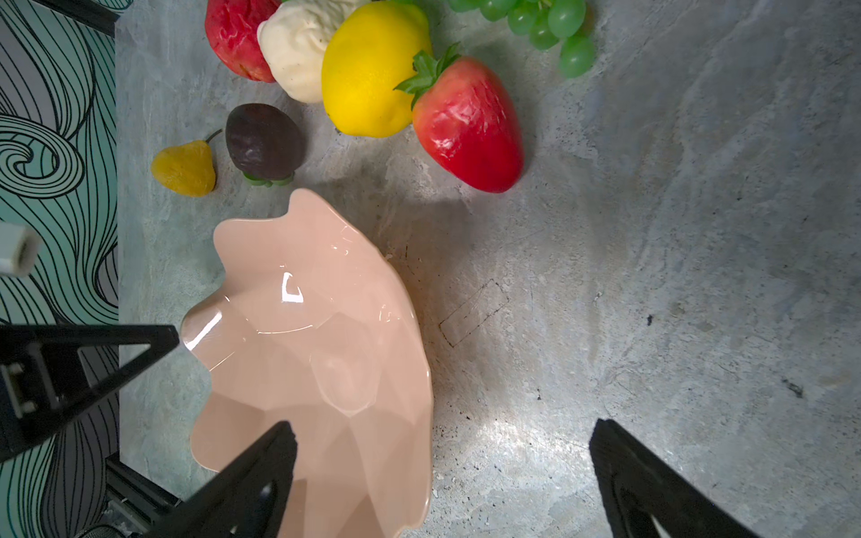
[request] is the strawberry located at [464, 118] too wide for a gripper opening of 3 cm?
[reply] yes
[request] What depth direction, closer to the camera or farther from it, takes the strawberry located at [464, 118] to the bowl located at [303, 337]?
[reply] farther
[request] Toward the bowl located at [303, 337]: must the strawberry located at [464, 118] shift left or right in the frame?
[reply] left
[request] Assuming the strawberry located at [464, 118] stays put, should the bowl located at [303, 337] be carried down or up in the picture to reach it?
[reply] up
